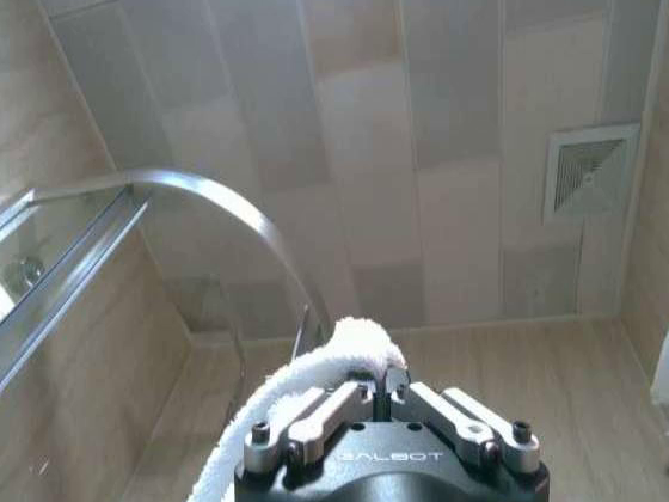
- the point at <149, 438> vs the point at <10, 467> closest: the point at <10, 467>
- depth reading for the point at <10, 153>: 1.21 m
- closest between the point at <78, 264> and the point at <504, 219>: the point at <78, 264>
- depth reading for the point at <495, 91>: 1.18 m
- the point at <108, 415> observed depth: 1.46 m
